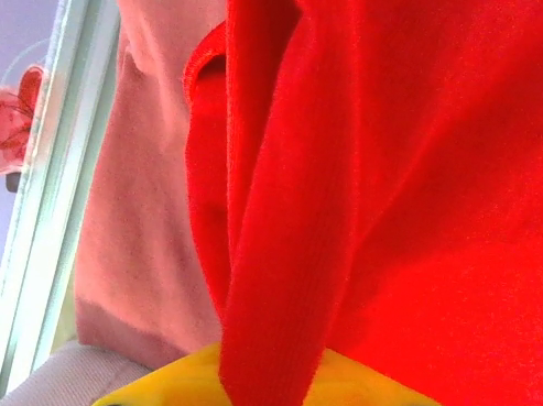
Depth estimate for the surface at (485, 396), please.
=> 0.133 metres
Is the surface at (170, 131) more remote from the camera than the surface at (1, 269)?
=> nope
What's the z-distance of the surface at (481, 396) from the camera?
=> 0.133 metres
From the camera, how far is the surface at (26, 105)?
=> 0.257 metres
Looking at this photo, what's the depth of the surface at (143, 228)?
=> 0.191 metres
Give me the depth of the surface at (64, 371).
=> 0.202 metres
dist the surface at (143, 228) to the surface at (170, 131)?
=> 0.045 metres
